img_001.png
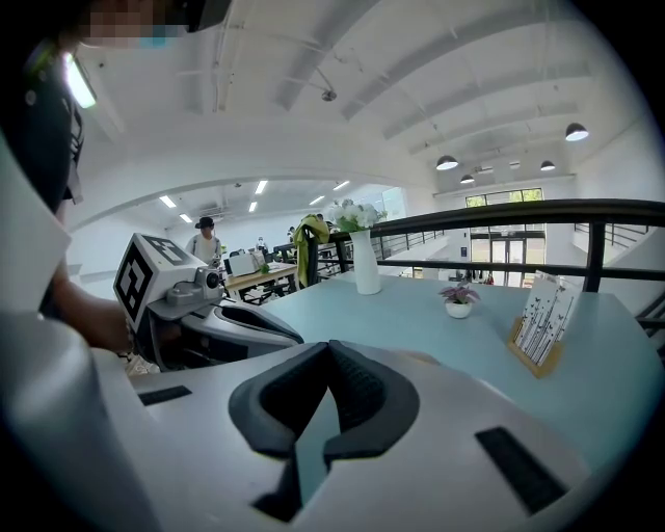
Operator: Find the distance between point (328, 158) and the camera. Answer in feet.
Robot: 9.2 ft.
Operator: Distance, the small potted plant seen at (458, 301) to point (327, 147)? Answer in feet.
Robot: 11.6 ft.
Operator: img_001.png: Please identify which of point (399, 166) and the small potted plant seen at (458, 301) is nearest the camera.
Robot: The small potted plant seen at (458, 301).
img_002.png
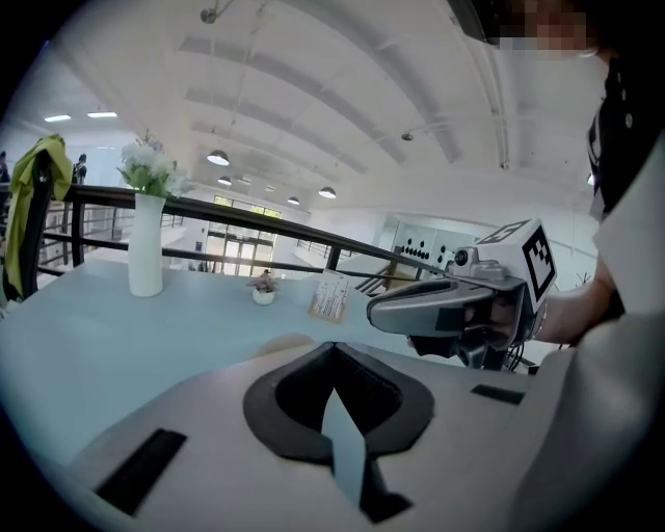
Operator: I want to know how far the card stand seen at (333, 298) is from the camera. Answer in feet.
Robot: 1.5 ft.
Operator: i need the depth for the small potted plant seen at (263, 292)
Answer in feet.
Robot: 1.3 ft.
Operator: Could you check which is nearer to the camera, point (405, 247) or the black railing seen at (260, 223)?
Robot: The black railing seen at (260, 223).
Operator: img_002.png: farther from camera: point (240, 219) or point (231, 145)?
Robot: Point (231, 145).
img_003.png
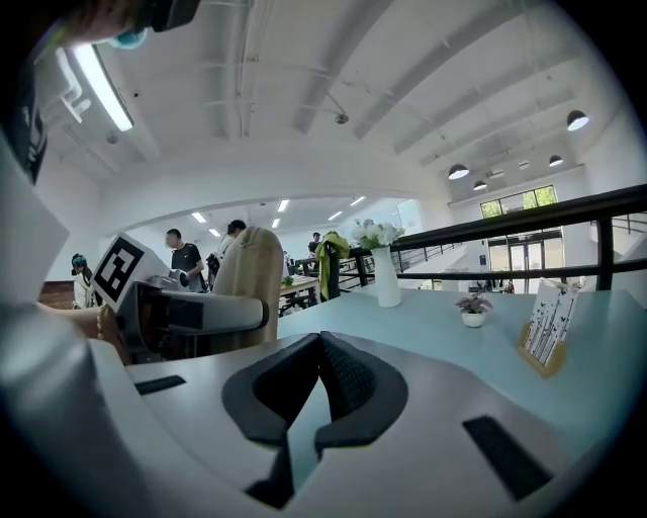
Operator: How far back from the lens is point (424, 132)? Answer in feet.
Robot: 9.1 ft.
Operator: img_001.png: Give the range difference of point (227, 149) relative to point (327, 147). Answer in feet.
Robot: -3.3 ft.
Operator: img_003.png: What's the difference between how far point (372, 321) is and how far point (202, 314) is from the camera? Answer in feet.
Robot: 1.3 ft.
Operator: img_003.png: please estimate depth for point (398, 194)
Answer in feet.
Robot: 13.0 ft.
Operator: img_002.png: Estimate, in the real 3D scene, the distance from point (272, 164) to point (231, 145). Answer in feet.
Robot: 4.9 ft.
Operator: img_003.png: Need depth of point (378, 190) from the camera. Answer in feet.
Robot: 11.4 ft.
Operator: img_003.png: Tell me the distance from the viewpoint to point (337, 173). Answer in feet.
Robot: 9.8 ft.
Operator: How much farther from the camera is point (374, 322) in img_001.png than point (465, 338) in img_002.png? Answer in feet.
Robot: 0.9 ft.
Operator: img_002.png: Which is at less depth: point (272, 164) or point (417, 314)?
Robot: Point (417, 314).
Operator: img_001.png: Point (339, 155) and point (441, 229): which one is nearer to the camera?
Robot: Point (441, 229).
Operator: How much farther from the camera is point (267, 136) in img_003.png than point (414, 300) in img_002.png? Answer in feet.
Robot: 7.5 ft.
